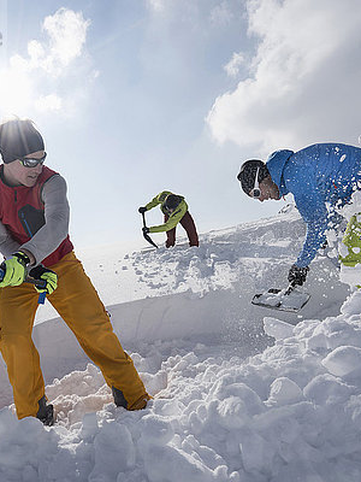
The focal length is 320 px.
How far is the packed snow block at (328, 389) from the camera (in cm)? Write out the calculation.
Opposite edges: (302, 389), (354, 389)
Actual size ≈ 21.5 cm
Size in the image = 354 − 302 = 52 px
Distance from the camera = focal length × actual size ÷ size in the image = 320 × 21.5 ÷ 52 = 132.3 cm
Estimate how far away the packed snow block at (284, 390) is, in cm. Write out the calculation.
Opposite edges: (269, 392), (302, 392)
Actual size ≈ 13.7 cm
Size in the image = 302 − 269 = 33 px
Distance from the camera = focal length × actual size ÷ size in the image = 320 × 13.7 ÷ 33 = 132.8 cm
